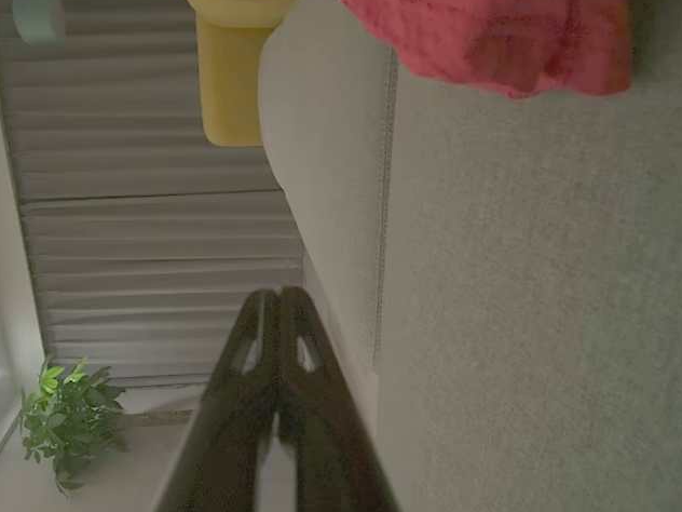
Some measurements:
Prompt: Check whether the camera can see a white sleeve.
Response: Nope

Prompt: Depth reading at the plant? Write "N/A" for anything that's not in the picture.
Response: About 3.3 m

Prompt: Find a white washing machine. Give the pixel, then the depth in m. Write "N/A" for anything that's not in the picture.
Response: N/A

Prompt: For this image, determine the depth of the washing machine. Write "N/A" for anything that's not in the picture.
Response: N/A

